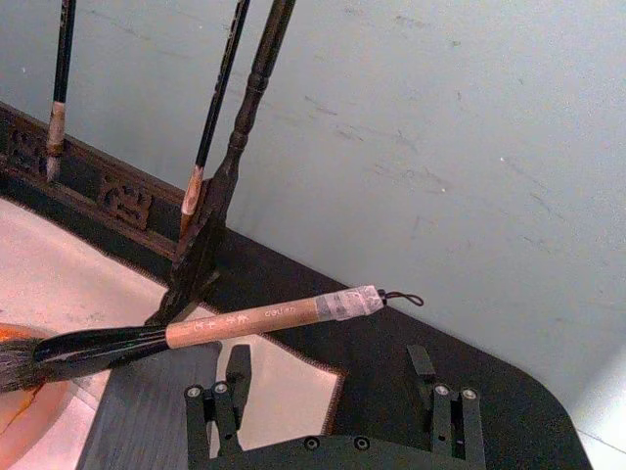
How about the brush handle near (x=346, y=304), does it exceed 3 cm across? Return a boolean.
false
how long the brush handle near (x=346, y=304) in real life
around 11.4 cm
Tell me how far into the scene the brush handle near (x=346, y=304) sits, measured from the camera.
around 19.7 cm
